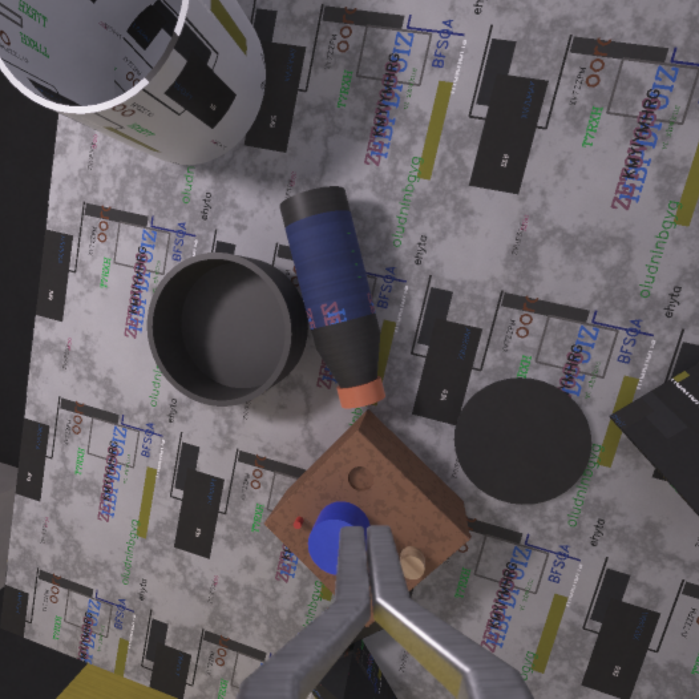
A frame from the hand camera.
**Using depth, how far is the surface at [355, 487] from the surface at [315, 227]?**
6 inches

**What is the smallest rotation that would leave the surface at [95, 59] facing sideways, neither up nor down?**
1 deg

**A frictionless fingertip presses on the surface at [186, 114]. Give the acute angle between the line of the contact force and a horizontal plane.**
1 deg

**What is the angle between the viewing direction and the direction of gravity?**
12 deg

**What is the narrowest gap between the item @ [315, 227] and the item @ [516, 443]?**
2 inches

